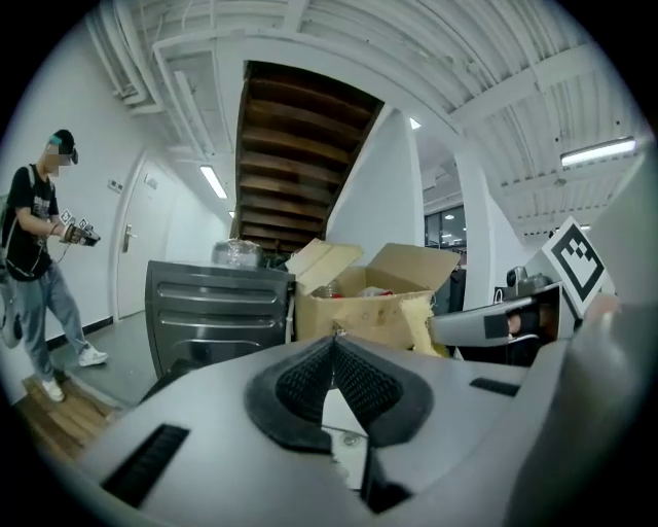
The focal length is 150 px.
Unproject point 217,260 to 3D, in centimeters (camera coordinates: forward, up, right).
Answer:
(124.6, 1.3, -103.2)

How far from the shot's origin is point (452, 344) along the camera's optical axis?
10.4 centimetres

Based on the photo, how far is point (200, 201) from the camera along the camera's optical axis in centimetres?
238.7

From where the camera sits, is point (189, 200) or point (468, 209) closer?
point (468, 209)

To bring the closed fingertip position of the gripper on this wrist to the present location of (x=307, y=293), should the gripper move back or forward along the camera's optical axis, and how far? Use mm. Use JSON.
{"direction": "forward", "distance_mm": 367}

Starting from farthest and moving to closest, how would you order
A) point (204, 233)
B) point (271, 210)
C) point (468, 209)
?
point (204, 233) → point (271, 210) → point (468, 209)

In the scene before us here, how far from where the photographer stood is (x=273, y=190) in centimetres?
165.5

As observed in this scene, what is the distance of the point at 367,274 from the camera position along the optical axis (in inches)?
42.97

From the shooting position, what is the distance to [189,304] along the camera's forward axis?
1.277ft

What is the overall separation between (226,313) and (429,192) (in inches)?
128.80

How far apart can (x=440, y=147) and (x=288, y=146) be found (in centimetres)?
173.3

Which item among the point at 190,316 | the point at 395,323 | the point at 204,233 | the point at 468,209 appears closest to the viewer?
the point at 190,316

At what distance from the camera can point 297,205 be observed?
6.498ft

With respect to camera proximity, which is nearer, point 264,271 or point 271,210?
point 264,271

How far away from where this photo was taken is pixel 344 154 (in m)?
1.501

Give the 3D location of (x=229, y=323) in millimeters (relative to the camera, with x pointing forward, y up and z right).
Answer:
(454, -208, -339)

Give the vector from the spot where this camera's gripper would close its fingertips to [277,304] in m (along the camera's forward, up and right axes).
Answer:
(0.430, -0.099, -0.201)

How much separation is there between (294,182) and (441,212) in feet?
10.098

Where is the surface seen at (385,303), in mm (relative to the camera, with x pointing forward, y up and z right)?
(506, -140, 189)

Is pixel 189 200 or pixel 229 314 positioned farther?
pixel 189 200

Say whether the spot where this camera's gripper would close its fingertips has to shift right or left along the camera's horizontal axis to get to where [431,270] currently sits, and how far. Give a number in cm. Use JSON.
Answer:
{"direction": "right", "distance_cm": 49.6}

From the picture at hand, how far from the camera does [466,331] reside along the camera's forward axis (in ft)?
0.322

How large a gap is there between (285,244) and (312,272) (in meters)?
2.011

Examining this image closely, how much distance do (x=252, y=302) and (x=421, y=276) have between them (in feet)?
2.481

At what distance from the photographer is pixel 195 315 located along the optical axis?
0.398 m

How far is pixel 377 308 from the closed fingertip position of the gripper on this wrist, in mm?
433

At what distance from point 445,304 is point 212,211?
4224 millimetres
